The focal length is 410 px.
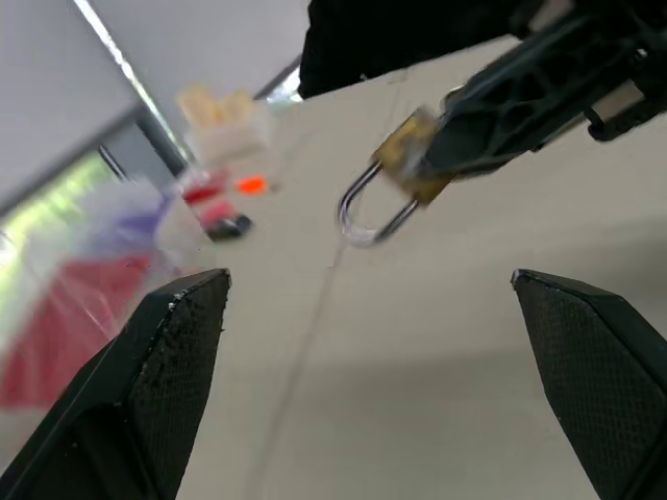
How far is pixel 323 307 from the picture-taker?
11.51 inches

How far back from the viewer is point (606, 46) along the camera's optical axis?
0.377 feet

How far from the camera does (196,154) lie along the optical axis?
729mm

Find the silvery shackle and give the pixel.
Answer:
(367, 209)

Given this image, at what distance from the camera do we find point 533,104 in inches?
4.67

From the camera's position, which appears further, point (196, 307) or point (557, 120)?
point (557, 120)

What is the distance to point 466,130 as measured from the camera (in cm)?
12.0

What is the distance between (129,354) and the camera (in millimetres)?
63

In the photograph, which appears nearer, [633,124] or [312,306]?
[633,124]

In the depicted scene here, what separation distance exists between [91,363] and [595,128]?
153 millimetres

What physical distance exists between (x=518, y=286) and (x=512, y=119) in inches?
2.02

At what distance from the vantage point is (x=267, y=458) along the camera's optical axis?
0.713 feet

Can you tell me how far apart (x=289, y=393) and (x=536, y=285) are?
0.187m

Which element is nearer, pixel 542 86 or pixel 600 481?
pixel 600 481

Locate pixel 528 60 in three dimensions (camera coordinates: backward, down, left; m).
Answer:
(-0.114, -0.053, -0.054)

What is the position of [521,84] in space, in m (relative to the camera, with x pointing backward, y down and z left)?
(-0.116, -0.047, -0.053)

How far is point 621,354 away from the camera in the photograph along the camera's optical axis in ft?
0.213
